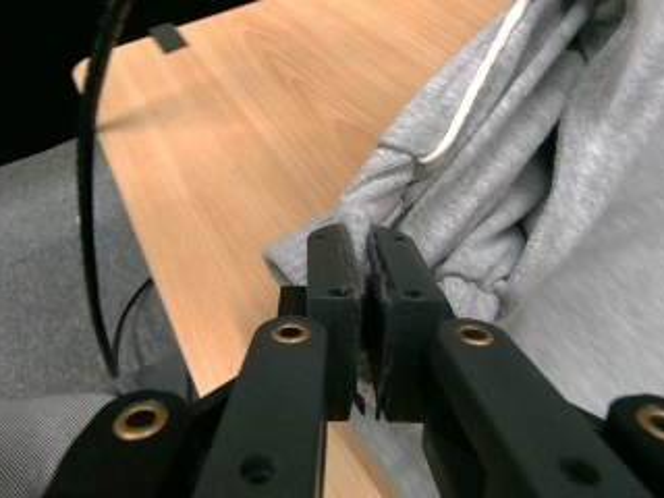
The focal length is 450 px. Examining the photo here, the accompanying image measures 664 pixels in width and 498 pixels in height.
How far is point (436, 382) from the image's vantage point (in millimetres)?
74

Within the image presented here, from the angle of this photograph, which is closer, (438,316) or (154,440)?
(154,440)

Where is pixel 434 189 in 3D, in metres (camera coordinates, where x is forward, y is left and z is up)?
(0.149, -0.033, 0.019)

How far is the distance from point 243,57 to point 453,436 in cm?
34.4

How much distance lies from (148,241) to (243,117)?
0.371 feet

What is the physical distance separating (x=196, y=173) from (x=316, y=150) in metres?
0.074

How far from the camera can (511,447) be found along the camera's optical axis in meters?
0.051

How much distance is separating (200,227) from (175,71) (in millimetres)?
167

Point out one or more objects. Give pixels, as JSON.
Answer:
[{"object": "fabric", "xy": [461, 208]}]

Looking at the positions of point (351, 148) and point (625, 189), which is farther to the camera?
point (351, 148)

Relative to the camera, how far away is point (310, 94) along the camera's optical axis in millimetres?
313

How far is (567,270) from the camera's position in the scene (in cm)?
20.9

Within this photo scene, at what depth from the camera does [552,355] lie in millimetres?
186

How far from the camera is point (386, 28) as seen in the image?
36.6 centimetres

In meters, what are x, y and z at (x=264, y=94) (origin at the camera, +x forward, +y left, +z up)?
(0.316, 0.048, 0.109)

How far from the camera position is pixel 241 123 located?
297 mm

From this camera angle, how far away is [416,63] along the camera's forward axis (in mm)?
331

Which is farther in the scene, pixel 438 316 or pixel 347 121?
pixel 347 121
